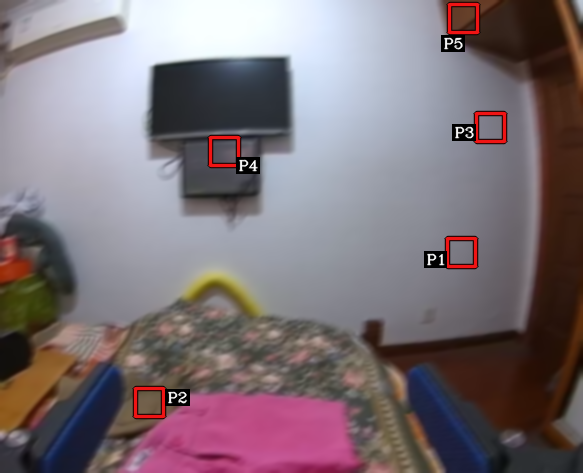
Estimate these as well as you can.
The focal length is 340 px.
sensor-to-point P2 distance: 0.63 m
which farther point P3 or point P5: point P3
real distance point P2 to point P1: 1.93 m
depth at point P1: 1.94 m
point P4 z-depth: 1.65 m
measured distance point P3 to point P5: 0.74 m
